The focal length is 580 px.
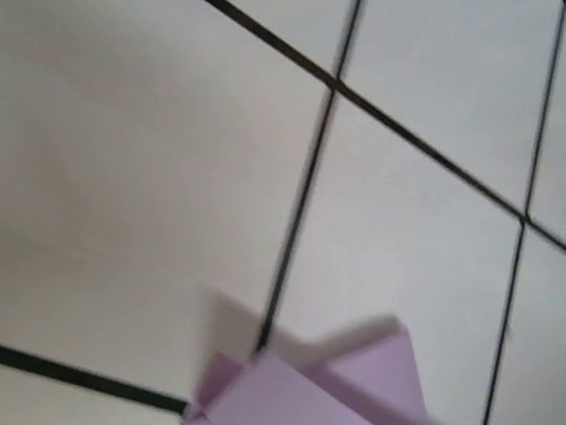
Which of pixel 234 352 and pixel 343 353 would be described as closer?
pixel 234 352

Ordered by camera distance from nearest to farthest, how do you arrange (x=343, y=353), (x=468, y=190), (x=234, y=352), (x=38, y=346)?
(x=38, y=346) → (x=234, y=352) → (x=343, y=353) → (x=468, y=190)

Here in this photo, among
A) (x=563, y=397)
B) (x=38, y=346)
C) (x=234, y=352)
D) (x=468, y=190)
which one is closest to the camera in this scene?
(x=38, y=346)

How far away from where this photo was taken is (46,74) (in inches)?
4.93

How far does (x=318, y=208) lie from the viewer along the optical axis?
0.167 m

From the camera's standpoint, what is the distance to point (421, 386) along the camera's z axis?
0.185 meters

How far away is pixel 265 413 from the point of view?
0.139 metres

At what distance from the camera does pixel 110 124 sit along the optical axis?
0.436 feet

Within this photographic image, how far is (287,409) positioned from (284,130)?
0.075 meters

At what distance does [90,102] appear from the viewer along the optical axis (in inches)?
5.14

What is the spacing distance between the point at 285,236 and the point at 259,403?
0.046 metres

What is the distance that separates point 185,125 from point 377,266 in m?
0.073

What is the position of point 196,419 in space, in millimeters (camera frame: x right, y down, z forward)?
(-21, 49, 134)

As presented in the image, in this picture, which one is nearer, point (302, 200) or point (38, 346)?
point (38, 346)

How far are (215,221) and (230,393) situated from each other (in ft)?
0.140

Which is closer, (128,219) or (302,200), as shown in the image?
(128,219)

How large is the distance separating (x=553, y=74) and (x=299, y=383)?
17.3 centimetres

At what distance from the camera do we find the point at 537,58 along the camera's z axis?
24.2cm

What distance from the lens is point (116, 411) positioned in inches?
4.92

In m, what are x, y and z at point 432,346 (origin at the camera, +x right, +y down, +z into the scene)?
(0.048, 0.043, 0.190)

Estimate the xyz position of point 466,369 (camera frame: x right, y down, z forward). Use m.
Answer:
(0.062, 0.053, 0.199)

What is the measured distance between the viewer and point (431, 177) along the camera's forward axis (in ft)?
0.648

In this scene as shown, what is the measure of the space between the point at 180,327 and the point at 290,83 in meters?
0.074
